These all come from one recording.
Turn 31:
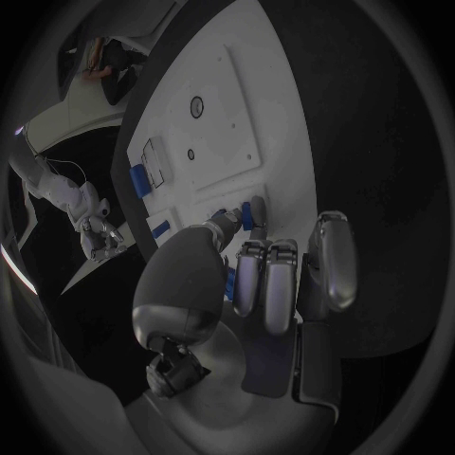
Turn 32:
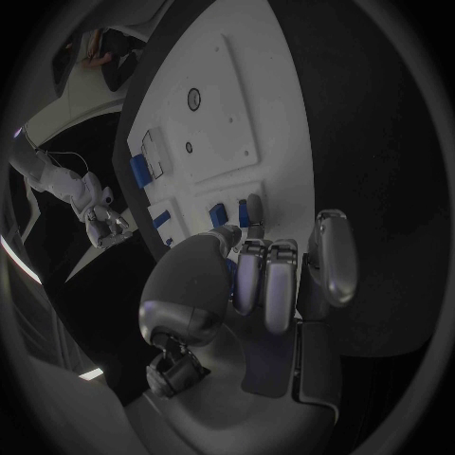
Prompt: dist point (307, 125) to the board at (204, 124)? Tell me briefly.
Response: It's about 0.11 meters.

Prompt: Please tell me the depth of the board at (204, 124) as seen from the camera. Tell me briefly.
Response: It's about 0.13 meters away.

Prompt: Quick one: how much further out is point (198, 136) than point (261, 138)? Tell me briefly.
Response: Around 0.03 meters deeper.

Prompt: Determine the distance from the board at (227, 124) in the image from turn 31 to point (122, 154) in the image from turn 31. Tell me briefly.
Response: ~0.46 meters

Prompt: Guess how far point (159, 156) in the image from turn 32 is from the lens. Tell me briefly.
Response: Roughly 0.19 meters.

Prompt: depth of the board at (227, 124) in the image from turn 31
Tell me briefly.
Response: Around 0.12 meters.

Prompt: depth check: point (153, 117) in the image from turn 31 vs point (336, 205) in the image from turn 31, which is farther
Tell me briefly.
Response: I think point (153, 117) in the image from turn 31.

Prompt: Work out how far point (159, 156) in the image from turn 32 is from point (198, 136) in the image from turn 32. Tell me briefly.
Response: roughly 0.10 meters

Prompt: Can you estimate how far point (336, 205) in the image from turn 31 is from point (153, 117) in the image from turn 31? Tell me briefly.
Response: My estimate is 0.31 meters.

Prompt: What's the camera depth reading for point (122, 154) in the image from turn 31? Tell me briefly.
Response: Maybe 0.34 meters.

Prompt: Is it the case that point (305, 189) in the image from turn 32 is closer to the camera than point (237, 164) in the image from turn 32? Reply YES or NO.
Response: YES

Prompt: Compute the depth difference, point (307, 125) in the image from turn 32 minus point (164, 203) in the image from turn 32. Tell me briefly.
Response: -0.17 meters, approximately.

